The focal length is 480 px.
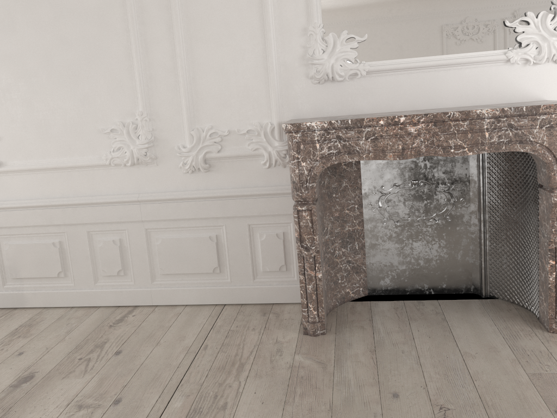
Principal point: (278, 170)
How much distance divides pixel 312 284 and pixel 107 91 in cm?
185

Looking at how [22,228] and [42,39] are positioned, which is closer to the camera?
[42,39]

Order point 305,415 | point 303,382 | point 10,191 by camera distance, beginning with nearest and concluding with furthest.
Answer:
1. point 305,415
2. point 303,382
3. point 10,191

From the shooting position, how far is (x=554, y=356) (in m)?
2.40

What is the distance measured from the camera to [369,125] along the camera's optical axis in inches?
101

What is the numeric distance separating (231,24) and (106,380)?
218 cm

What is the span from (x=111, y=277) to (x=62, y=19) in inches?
71.1

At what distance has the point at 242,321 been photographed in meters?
3.06

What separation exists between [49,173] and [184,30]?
1.40m

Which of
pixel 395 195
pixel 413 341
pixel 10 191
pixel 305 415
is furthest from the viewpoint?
pixel 10 191

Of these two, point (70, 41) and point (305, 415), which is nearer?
point (305, 415)

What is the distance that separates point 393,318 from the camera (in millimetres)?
2940

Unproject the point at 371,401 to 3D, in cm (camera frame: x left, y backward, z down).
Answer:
(-42, -216, 104)

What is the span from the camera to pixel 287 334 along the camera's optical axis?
9.31 ft

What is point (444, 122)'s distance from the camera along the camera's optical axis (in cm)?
251

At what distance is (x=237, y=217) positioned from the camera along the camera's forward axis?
3229 mm

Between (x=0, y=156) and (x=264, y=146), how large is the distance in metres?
1.91

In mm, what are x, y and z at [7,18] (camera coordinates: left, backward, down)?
(1827, -3247, -1028)

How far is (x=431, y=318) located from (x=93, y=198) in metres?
2.35

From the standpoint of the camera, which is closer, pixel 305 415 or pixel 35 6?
pixel 305 415

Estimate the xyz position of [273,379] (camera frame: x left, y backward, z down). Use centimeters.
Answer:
(2, -240, 104)

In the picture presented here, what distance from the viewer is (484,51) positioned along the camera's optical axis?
113 inches

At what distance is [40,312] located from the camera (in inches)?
136
